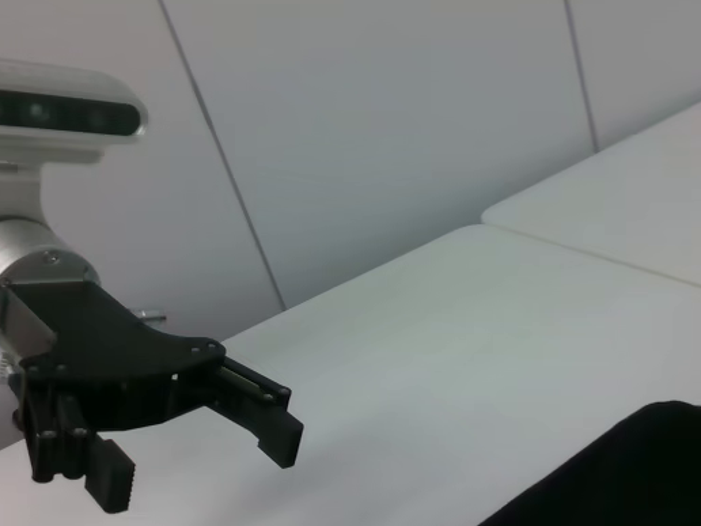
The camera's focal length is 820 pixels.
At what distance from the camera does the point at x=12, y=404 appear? roughly 799 millimetres
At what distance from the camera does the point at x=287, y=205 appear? roughly 849 millimetres
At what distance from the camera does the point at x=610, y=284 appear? roughly 636 millimetres
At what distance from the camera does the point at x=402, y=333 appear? roughly 677 millimetres
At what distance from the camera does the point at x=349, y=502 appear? roughly 494 millimetres
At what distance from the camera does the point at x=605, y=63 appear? roughly 920 millimetres
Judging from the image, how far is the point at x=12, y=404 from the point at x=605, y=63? roughly 714 millimetres
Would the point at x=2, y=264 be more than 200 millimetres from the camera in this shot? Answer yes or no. yes
